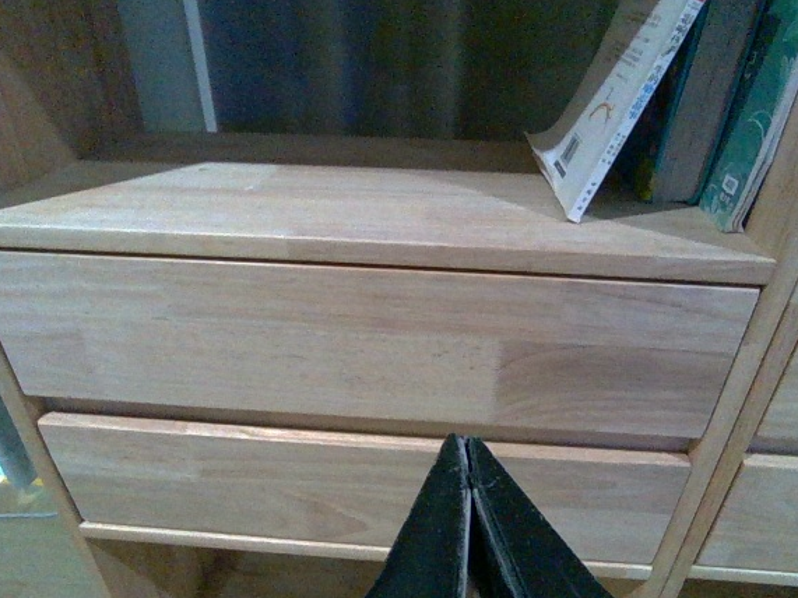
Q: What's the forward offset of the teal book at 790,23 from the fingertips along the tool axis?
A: 31.2 centimetres
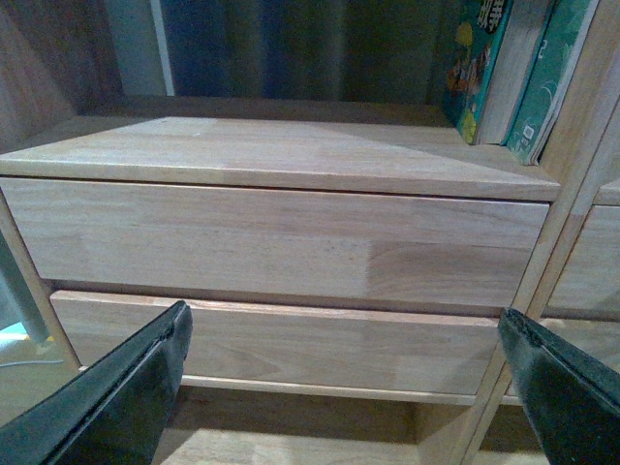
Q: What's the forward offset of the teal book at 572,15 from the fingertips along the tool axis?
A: 31.3 centimetres
